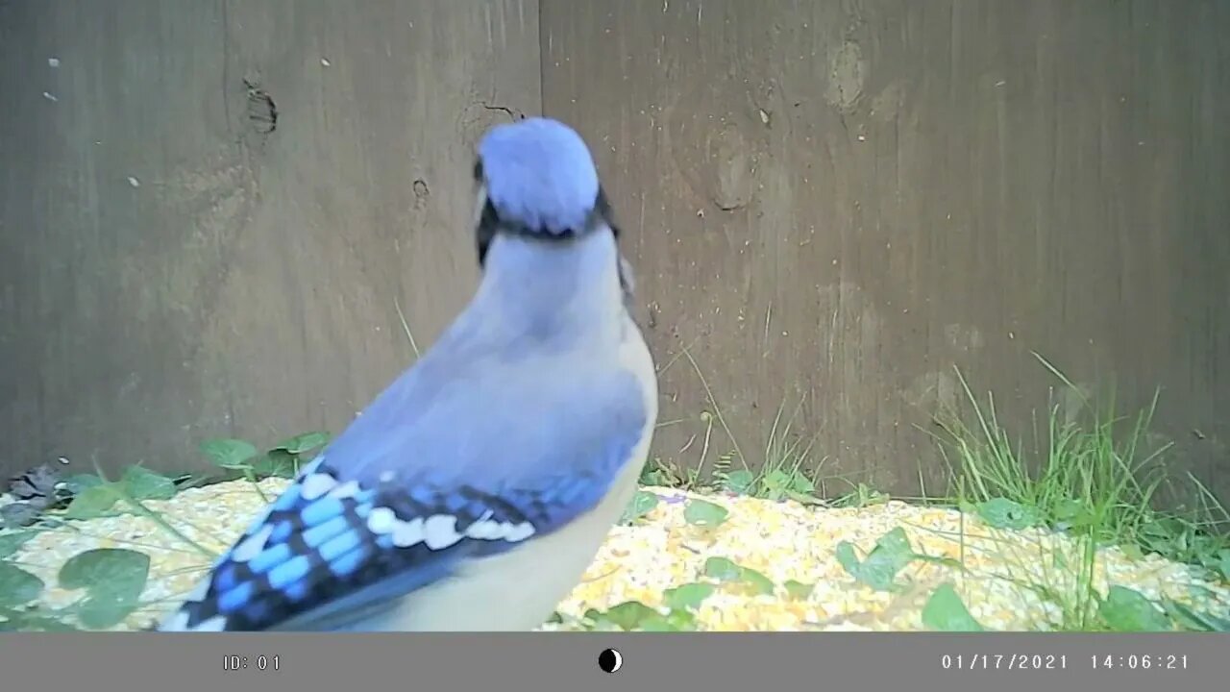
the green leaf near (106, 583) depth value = 19 inches
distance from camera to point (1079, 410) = 20 inches
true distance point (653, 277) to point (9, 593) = 11 inches
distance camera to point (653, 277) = 20 inches
